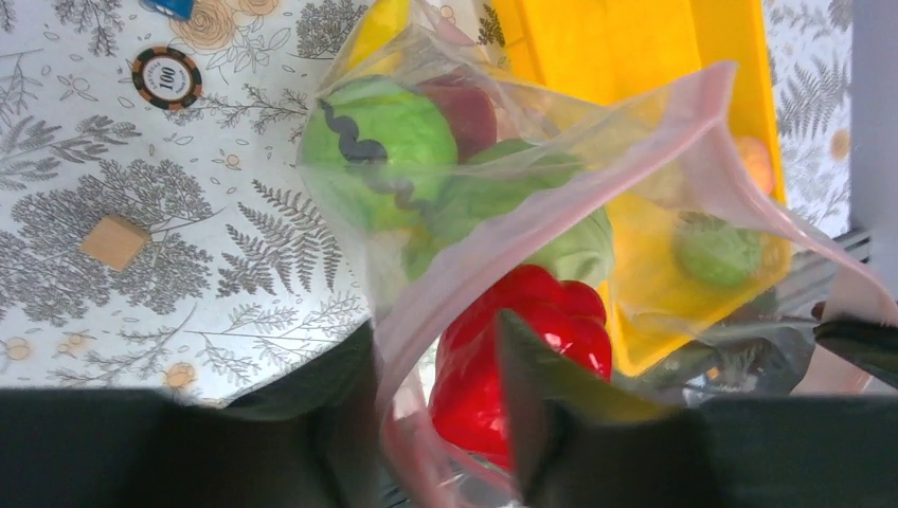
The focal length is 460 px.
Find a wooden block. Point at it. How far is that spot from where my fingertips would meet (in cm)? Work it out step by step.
Where the fingertips would meet: at (444, 316), depth: about 14.9 cm
Wooden block: at (113, 243), depth: about 28.0 cm
Forward = object depth - fingertip depth = 28.0 - 14.9 = 13.1 cm
Right of the fingertips: about -20.7 cm
Down from the fingertips: about -2.8 cm
Straight-line distance = sqrt(forward^2 + right^2 + down^2) = sqrt(13.1^2 + (-20.7)^2 + (-2.8)^2) = 24.7 cm
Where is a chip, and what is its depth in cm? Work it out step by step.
Location: (166, 78)
Edges: (166, 47), (166, 109)
Apparent size = 109 - 47 = 62 px
Physical size: about 4.0 cm
Depth = focal length * physical size / apparent size = 460 * 4.0 / 62 = 29.7 cm
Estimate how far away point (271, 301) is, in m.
0.345
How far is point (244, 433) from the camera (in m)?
0.045
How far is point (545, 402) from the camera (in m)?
0.074
